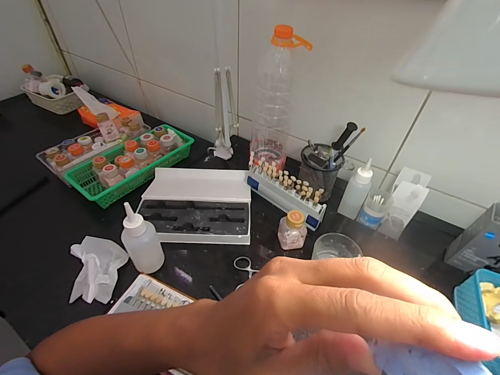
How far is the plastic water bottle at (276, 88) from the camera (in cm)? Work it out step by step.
Edge pixels: (283, 24), (249, 167)
Actual span ≈ 31.1 cm
Apparent span = √((283 − 249)² + (167 − 24)²) = 147 px
Focal length ≈ 260 px
Distance = focal length × actual span ÷ apparent span = 260 × 31.1 ÷ 147 = 55.0 cm
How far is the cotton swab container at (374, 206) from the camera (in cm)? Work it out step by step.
Edge pixels: (385, 191), (366, 226)
Actual span ≈ 7.9 cm
Apparent span = √((385 − 366)² + (226 − 191)²) = 40 px
Distance = focal length × actual span ÷ apparent span = 260 × 7.9 ÷ 40 = 51.4 cm
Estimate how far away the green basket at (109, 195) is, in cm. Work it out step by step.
Edge pixels: (81, 193), (183, 133)
Actual span ≈ 31.1 cm
Apparent span = √((183 − 81)² + (193 − 133)²) = 118 px
Distance = focal length × actual span ÷ apparent span = 260 × 31.1 ÷ 118 = 68.5 cm
